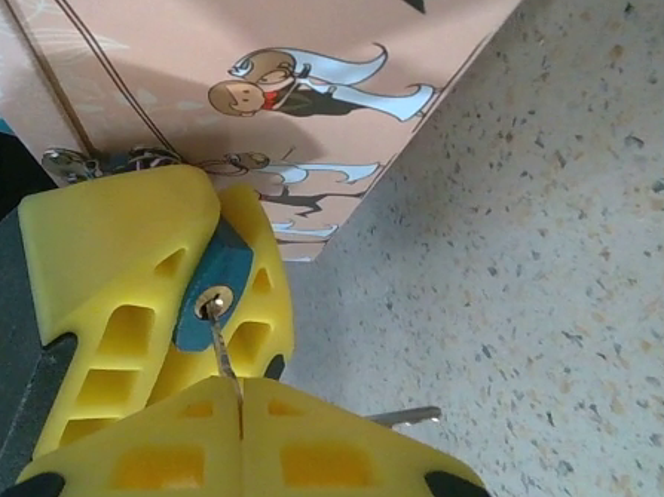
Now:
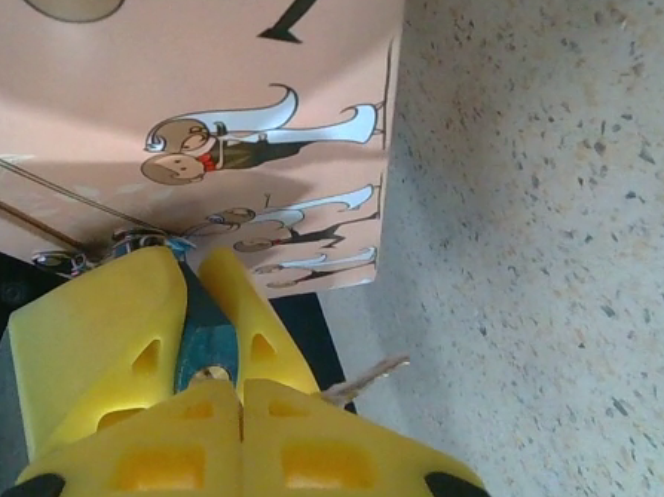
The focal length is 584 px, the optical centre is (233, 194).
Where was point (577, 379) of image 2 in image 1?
[458, 332]
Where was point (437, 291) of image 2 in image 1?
[356, 274]
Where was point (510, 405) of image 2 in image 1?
[399, 369]
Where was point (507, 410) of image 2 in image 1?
[396, 374]
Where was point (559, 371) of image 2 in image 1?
[446, 328]
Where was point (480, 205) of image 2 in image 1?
[409, 190]
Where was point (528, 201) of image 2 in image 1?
[448, 182]
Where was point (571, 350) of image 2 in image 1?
[458, 308]
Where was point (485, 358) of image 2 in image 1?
[386, 329]
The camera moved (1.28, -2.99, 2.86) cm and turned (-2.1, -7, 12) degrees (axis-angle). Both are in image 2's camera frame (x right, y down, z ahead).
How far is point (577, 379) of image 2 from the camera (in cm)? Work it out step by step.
Match in image 1: (458, 332)
Lens distortion: small
With the camera's turn undone = (458, 332) rotated by (2.1, 7, -12) degrees = (566, 257)
Parallax in y = 257 − 379 = -122 px
Pixels from centre = 257 − 194 = 63 px
Depth = (focal length × move down − pixels from centre × move ahead) / parallax = (584 × (-2.99) − 63 × 2.86) / (-122) = (-1746.16 − 180.18) / (-122) = -1926.34 / (-122) = 15.8 cm
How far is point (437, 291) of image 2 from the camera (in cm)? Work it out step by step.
Match in image 1: (356, 274)
Lens distortion: small
With the camera's turn undone = (356, 274) rotated by (2.1, 7, -12) degrees = (444, 219)
Parallax in y = 219 − 291 = -72 px
Pixels from centre = 219 − 194 = 25 px
Depth = (focal length × move down − pixels from centre × move ahead) / parallax = (584 × (-2.99) − 25 × 2.86) / (-72) = (-1746.16 − 71.5) / (-72) = -1817.66 / (-72) = 25.2 cm
